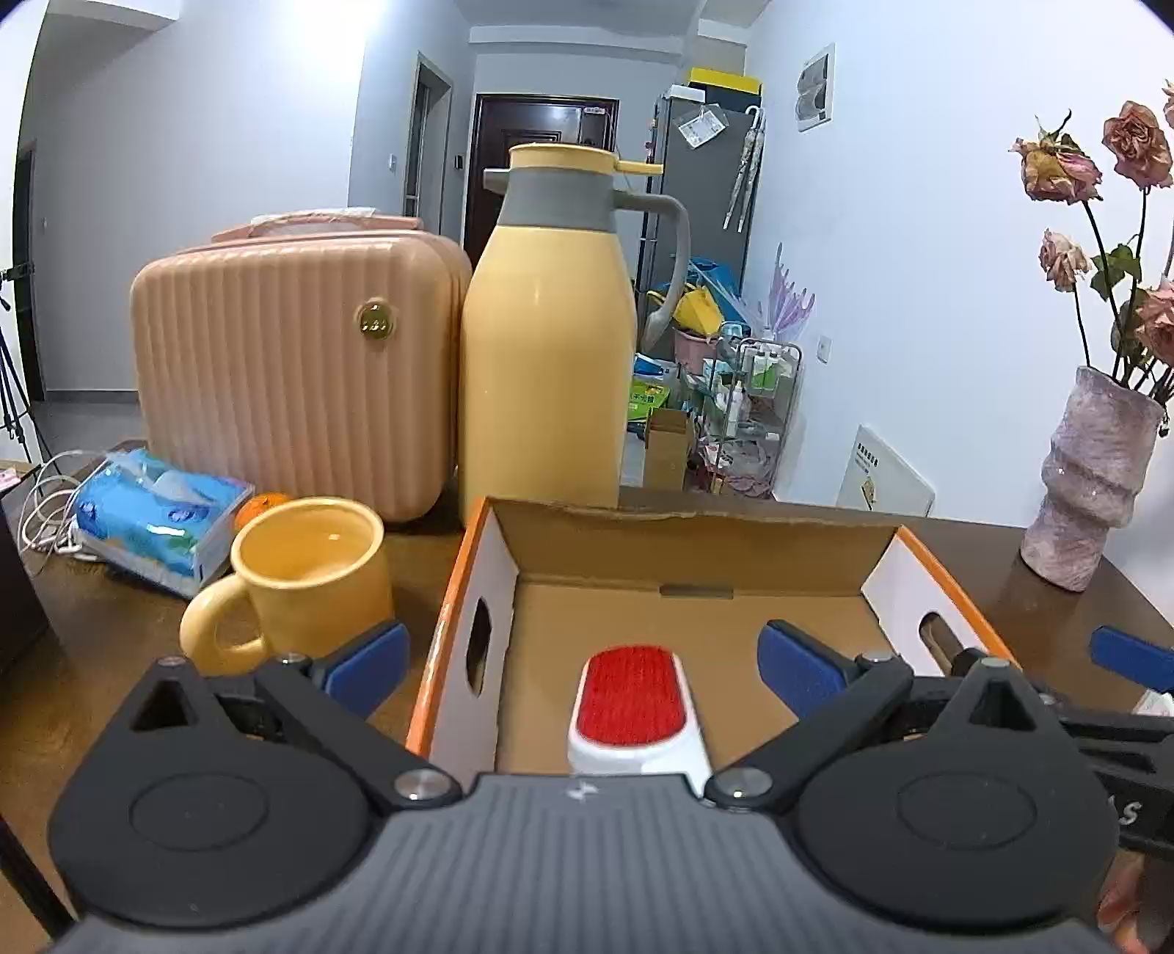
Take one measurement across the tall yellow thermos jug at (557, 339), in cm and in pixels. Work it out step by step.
True size ≈ 13.2 cm
Endpoints: (462, 324), (635, 352)
Size in pixels = √((635 - 462)² + (352 - 324)²) = 175 px
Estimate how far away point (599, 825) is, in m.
0.053
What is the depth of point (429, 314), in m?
0.365
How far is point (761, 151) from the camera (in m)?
2.385
